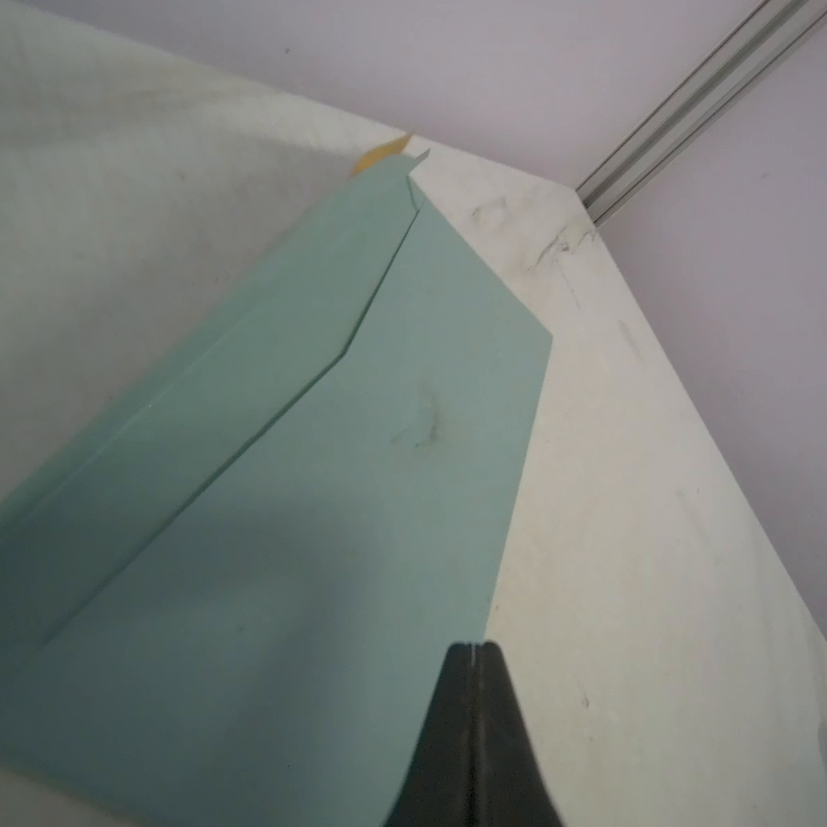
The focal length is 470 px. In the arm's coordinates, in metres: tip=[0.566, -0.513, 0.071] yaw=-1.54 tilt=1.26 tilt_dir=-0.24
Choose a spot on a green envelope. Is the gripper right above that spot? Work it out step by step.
Green envelope: at (293, 535)
Where the gripper would land: (382, 698)
Error right in the picture ≈ -0.032 m
Error up in the picture ≈ 0.030 m
Picture right, in the arm's axes = (cos(yaw), sin(yaw)) = (cos(-1.54), sin(-1.54)) = (0.031, -1.000)
Picture up, in the arm's axes = (-sin(yaw), cos(yaw)) = (1.000, 0.031)
Move = error right · picture right + error up · picture up = -0.032 · (0.031, -1.000) + 0.030 · (1.000, 0.031) = (0.029, 0.033) m
Target = tip + move = (0.566, -0.513) + (0.029, 0.033) = (0.595, -0.480) m
Length of the move = √(0.029² + 0.033²) = 0.044 m
Lined up (within 0.02 m)? 0.044 ≥ 0.02, so no
